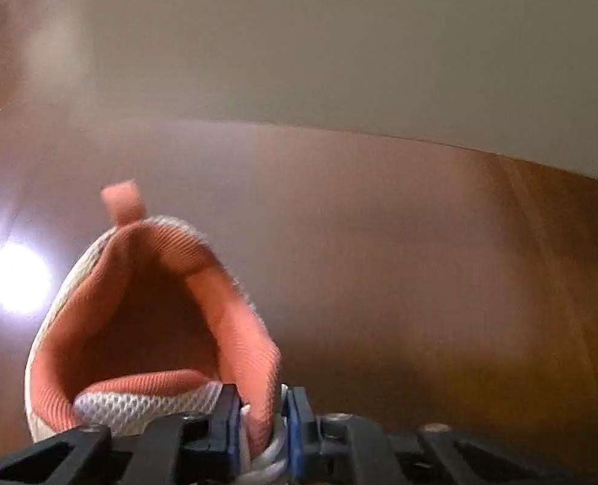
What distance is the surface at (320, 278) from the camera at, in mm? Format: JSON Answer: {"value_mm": 302}
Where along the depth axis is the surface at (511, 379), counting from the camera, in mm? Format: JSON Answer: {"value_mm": 267}
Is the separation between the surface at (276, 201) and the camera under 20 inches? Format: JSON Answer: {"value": true}
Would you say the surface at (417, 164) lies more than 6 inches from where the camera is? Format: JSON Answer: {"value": true}
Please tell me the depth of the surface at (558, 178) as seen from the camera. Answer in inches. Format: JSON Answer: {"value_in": 16.4}
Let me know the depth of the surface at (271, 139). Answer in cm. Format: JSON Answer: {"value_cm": 39.2}
